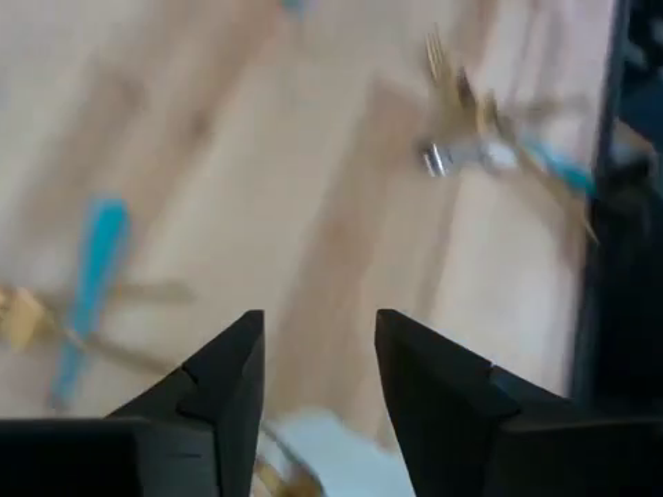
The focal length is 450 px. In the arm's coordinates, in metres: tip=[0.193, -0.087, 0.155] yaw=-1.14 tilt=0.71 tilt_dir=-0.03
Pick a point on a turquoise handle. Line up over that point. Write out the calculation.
Turquoise handle: at (108, 216)
Spot straight below the gripper: (199, 359)
Gap right in the picture ~ -0.056 m
Gap up in the picture ~ 0.079 m
Picture right, in the arm's axes = (cos(yaw), sin(yaw)) = (cos(-1.14), sin(-1.14)) = (0.418, -0.909)
Picture up, in the arm's axes = (-sin(yaw), cos(yaw)) = (0.909, 0.418)
Move = gap right * picture right + gap up * picture up = -0.056 * (0.418, -0.909) + 0.079 * (0.909, 0.418) = (0.048, 0.084) m
Goal = tip + move = (0.193, -0.087) + (0.048, 0.084) = (0.241, -0.003) m
Distance to move = sqrt(0.048**2 + 0.084**2) = 0.097 m
Lined up already (within 0.02 m)? 0.097 >= 0.02, so no
